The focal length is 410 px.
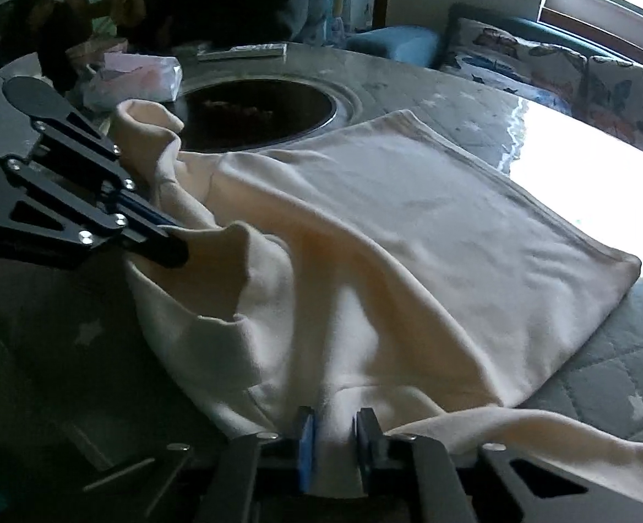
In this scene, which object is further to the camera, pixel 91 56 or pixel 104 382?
pixel 91 56

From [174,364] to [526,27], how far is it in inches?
76.55

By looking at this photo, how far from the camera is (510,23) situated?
1.471m

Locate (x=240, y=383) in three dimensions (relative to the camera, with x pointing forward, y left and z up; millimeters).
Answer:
(155, 33, -48)

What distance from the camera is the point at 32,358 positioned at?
0.632ft

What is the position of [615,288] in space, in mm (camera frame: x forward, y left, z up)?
(235, -207, -11)

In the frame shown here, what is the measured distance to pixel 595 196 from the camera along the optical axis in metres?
0.345

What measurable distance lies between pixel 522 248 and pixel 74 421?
295 millimetres

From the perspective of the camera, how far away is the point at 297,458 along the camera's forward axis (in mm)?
88

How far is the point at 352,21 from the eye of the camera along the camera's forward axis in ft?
11.263

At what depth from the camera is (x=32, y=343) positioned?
0.201 m

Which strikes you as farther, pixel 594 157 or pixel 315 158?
pixel 594 157

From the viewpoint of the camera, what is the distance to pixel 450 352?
0.165 metres

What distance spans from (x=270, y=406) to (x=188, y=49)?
2.437 ft

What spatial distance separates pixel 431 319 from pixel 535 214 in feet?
0.601

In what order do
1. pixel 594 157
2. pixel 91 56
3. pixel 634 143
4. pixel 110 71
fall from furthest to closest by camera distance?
pixel 634 143 → pixel 91 56 → pixel 110 71 → pixel 594 157

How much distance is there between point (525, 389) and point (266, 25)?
797 mm

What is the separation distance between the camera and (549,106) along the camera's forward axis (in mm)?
1335

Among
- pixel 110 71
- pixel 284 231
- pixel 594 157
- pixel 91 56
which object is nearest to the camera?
pixel 284 231

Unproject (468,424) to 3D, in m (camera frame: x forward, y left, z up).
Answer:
(0.135, -0.054, -0.059)

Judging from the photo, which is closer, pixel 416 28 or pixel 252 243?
pixel 252 243

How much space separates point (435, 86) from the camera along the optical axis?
0.538 metres

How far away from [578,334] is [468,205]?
0.130 meters
